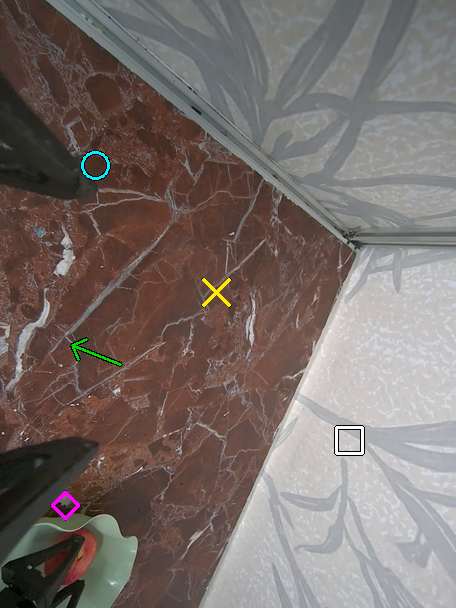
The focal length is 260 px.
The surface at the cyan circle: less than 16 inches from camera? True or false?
True.
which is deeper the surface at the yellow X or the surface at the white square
surface at the white square
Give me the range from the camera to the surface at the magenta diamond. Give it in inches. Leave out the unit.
13.9
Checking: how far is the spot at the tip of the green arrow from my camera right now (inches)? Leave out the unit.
12.5
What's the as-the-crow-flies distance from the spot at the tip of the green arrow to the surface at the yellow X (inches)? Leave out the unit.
7.8
